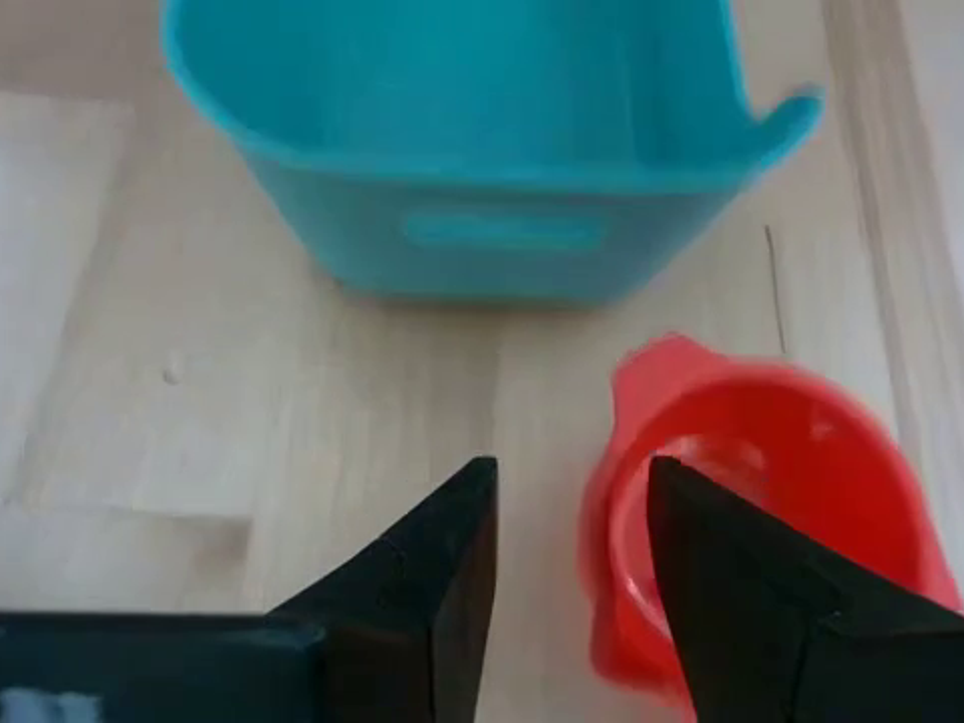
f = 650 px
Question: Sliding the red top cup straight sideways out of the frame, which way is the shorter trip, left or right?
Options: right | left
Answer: right

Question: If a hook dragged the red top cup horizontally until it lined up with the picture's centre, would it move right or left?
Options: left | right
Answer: left

